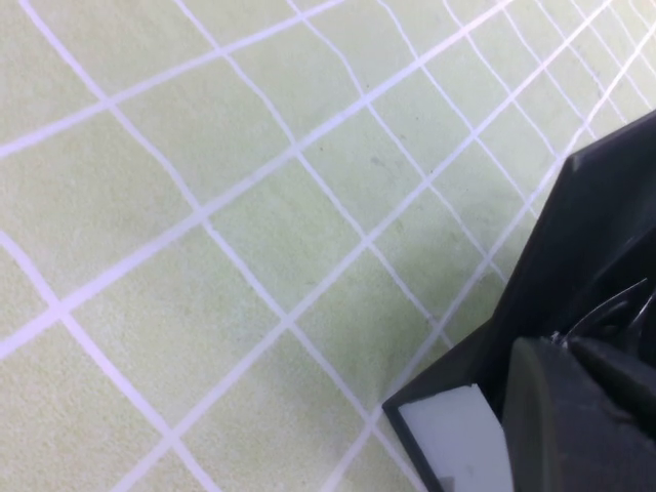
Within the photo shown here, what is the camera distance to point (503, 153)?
280mm

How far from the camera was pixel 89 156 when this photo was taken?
0.168 m

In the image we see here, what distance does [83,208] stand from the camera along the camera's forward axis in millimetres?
162

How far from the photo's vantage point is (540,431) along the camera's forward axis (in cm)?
8.4

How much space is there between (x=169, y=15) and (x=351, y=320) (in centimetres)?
11.5

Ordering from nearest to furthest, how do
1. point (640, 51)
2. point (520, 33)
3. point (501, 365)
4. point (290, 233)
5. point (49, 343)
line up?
point (49, 343) → point (501, 365) → point (290, 233) → point (520, 33) → point (640, 51)

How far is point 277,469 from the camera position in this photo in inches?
6.44

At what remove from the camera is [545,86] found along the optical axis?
1.072 ft

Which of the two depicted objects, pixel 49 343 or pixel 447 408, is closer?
pixel 49 343

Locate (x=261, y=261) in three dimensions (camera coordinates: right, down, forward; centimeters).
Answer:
(-1.9, 0.2, 18.6)

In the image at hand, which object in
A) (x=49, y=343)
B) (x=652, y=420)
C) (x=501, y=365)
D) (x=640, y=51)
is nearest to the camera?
(x=652, y=420)

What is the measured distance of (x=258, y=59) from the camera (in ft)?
0.713

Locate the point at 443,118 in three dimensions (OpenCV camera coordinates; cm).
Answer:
(5.1, -5.8, 26.4)

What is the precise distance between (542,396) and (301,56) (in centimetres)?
17.3

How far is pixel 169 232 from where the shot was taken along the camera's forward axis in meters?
0.173

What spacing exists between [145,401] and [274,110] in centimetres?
10.8

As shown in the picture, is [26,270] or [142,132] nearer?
[26,270]

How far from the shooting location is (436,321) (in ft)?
0.706

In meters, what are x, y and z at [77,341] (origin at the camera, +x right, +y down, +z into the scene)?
(-0.059, 0.021, 0.149)

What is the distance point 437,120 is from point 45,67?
153 mm

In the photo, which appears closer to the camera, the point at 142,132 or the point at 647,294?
the point at 142,132

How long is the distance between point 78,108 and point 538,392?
14.1cm

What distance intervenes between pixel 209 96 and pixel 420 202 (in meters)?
0.087
